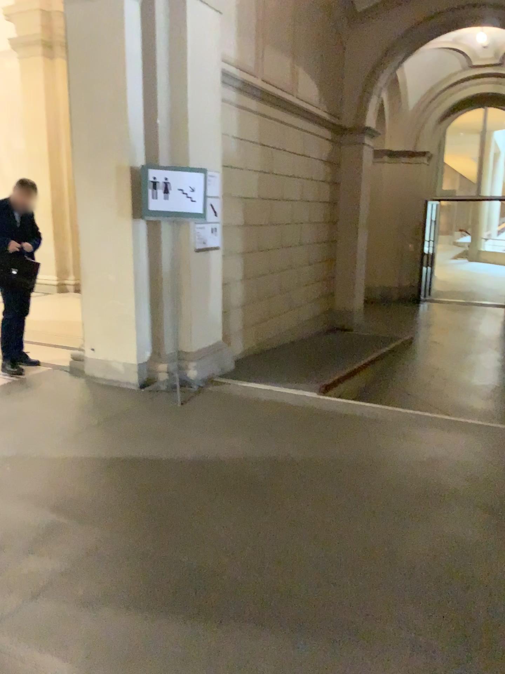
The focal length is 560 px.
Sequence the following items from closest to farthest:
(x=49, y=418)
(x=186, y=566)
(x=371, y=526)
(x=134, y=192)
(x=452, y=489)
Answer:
(x=186, y=566) → (x=371, y=526) → (x=452, y=489) → (x=49, y=418) → (x=134, y=192)

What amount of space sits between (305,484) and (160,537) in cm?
90

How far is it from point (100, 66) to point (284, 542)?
374cm

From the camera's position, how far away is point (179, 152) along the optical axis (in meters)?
4.55

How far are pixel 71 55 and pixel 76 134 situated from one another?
601 mm

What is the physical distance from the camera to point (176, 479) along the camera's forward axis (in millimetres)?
3176

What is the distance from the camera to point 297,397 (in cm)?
455

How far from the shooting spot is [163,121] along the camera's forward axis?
4.45 metres

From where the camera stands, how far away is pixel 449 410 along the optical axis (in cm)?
438

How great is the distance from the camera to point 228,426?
13.0 feet

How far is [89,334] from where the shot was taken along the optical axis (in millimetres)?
4898

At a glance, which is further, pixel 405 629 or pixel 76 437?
pixel 76 437

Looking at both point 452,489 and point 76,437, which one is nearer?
point 452,489

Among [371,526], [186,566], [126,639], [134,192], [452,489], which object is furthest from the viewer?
[134,192]

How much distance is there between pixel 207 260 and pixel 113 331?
39.8 inches

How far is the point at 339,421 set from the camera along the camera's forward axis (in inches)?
160

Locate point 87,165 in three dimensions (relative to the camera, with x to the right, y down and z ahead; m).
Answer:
(-1.34, -1.36, 4.51)

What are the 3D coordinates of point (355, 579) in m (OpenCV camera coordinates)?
(0.42, 1.02, 2.34)

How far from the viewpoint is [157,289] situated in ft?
15.6

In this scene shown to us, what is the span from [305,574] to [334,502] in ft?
2.06

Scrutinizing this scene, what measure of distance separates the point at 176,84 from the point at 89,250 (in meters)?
1.50

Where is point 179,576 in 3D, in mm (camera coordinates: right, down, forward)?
(-312, 1009, 2340)
